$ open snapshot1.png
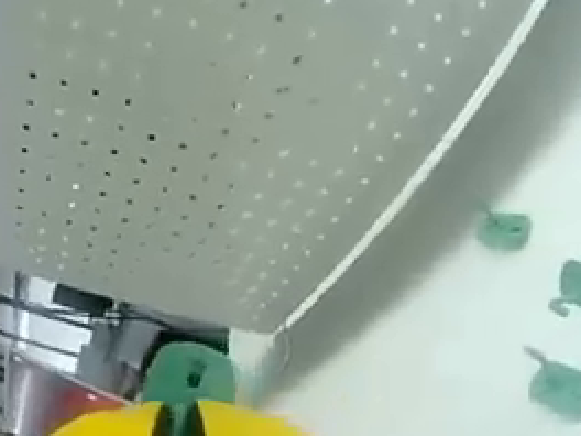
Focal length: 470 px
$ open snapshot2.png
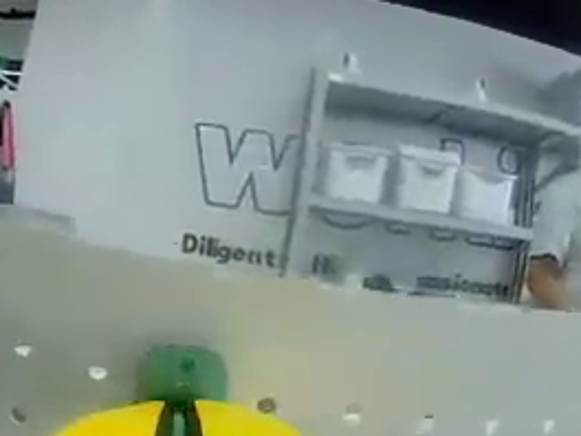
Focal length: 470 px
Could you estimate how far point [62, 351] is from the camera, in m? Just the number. 0.123
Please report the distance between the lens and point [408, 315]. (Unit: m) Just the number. 0.130
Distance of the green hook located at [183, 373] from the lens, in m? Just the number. 0.115
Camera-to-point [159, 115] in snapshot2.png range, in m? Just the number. 2.590
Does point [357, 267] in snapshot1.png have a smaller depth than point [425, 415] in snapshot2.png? No
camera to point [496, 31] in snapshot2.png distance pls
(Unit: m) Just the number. 2.766
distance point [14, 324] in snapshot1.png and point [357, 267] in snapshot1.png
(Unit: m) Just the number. 6.500
